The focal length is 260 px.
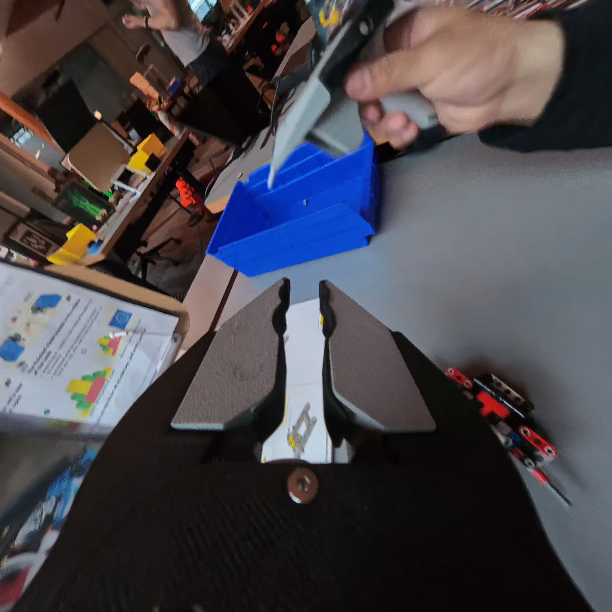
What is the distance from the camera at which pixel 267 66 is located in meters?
3.307

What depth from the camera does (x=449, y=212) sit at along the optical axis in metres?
0.357

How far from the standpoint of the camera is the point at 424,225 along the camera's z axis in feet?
1.212

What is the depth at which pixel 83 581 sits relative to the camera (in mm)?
39

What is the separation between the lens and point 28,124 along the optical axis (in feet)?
15.461

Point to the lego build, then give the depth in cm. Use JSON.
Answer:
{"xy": [503, 414], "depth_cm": 20.5}

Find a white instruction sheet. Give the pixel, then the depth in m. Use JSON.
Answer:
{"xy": [303, 381], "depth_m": 0.345}

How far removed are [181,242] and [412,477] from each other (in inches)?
125.46

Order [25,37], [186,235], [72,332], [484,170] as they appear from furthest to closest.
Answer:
[25,37] > [186,235] > [72,332] > [484,170]

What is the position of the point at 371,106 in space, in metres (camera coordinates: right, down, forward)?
(0.053, -0.163, 0.211)

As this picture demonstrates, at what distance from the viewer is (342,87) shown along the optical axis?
0.624 ft

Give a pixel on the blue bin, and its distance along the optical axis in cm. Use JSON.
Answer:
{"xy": [298, 225], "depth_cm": 37.6}

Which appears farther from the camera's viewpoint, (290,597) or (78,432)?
(78,432)

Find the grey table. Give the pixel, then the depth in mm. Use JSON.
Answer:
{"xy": [480, 265], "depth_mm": 300}

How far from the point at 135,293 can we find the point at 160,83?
523.2 cm

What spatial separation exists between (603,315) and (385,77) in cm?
26.6

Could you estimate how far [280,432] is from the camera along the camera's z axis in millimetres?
325

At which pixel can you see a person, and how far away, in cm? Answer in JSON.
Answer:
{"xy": [178, 30], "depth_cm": 175.0}

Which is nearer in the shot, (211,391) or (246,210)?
(211,391)

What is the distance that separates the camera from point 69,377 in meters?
0.368

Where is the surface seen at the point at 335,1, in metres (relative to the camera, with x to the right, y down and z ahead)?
(0.061, -0.625, 0.526)

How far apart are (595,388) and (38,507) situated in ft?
1.611
